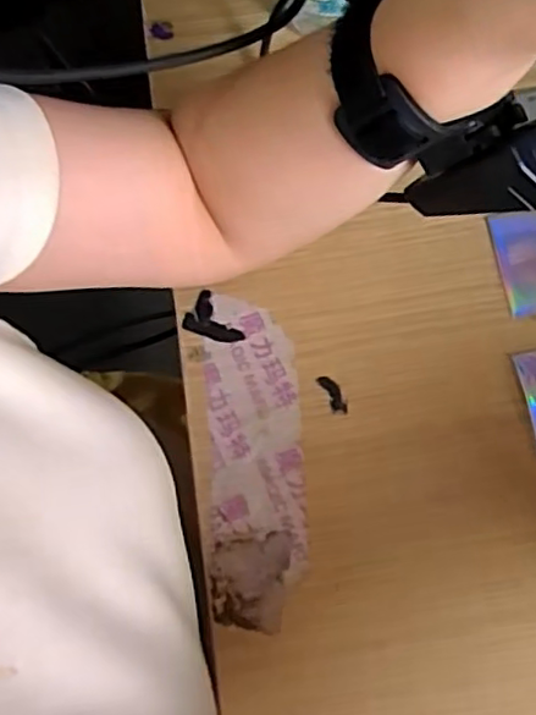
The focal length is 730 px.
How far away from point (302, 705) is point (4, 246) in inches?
10.13

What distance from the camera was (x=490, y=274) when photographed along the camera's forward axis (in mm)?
383

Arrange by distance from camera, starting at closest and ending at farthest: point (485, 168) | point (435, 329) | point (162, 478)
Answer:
point (485, 168) < point (162, 478) < point (435, 329)

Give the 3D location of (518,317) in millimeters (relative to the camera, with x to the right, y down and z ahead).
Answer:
(135, -22, 377)

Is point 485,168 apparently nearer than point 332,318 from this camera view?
Yes

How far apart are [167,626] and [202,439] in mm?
106

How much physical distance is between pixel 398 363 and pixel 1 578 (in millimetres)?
210

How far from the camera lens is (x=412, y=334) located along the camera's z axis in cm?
38.7

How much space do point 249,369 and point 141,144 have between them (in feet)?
0.444

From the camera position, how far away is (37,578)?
0.899 feet

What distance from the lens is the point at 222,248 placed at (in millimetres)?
347

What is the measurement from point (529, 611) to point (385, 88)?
0.267 meters

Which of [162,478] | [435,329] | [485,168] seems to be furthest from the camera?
[435,329]

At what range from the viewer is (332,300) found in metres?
0.396

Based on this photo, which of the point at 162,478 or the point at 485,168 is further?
the point at 162,478

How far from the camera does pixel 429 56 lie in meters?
0.219

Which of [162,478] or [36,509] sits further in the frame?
[162,478]

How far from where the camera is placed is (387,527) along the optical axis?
0.378 metres

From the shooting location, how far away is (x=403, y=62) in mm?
226

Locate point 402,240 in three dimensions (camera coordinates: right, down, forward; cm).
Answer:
(7.5, -6.5, 39.3)

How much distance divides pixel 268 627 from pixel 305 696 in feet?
0.121

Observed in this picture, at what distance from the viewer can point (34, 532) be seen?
0.911 feet

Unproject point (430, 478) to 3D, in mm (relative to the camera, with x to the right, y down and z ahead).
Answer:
(85, 62, 377)
